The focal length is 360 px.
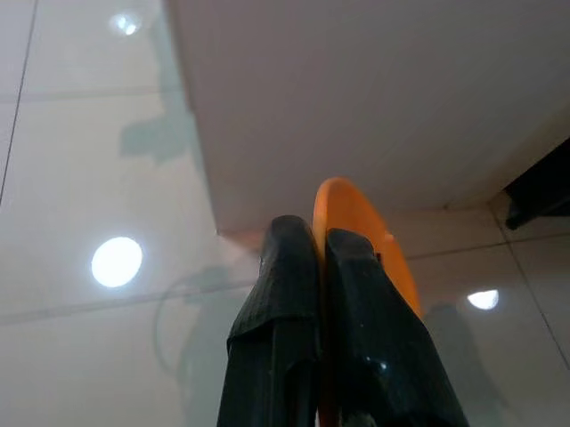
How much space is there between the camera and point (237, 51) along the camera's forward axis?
14.80 inches

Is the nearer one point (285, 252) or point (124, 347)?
point (285, 252)

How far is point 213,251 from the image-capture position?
777mm

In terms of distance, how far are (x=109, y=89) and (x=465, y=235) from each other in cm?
97.7

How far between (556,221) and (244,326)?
3.507ft

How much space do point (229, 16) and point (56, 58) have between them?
88.1 cm

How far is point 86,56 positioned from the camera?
976 millimetres

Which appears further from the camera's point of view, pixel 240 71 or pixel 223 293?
pixel 223 293

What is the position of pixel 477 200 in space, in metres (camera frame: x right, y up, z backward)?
(0.476, 0.033, -0.893)

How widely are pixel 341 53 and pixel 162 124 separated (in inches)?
24.79

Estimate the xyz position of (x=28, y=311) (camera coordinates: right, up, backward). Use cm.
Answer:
(-50.2, -18.9, -68.9)

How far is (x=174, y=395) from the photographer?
657 mm

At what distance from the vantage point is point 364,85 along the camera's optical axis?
45.0cm

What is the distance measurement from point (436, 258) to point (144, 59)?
36.62 inches

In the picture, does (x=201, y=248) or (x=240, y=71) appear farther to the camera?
(x=201, y=248)

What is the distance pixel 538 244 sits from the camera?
2.849 feet

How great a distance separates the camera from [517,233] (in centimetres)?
87.5

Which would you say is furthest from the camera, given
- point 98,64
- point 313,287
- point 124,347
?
point 98,64

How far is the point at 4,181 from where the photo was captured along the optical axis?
809mm

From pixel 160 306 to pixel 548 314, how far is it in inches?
34.08

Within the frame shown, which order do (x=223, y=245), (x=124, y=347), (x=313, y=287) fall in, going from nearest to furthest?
(x=313, y=287), (x=124, y=347), (x=223, y=245)

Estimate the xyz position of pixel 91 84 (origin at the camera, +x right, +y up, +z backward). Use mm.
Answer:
(-515, 339, -935)

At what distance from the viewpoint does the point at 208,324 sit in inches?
28.07
